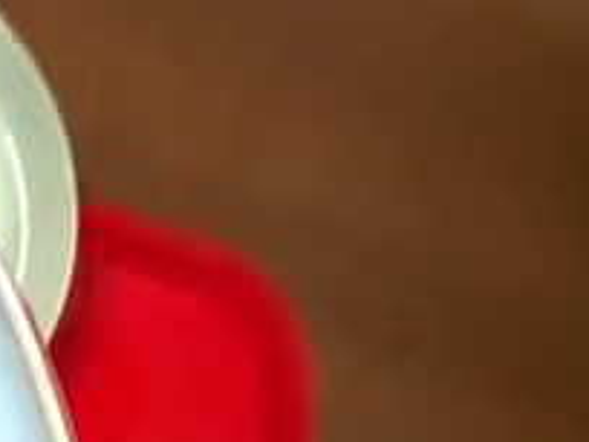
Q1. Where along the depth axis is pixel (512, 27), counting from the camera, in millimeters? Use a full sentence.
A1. Pixel (512, 27) is at a depth of 544 mm.

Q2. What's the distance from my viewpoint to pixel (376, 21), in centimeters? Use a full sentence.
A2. Seen from the camera, pixel (376, 21) lies at a depth of 48.3 cm.

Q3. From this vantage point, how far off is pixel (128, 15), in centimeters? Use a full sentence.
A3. The distance between the lens and pixel (128, 15) is 39.3 cm.

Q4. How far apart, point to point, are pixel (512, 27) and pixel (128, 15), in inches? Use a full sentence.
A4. In the real scene, pixel (512, 27) and pixel (128, 15) are separated by 9.3 in, point to point.

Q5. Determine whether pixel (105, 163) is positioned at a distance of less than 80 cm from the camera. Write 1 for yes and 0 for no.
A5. 1

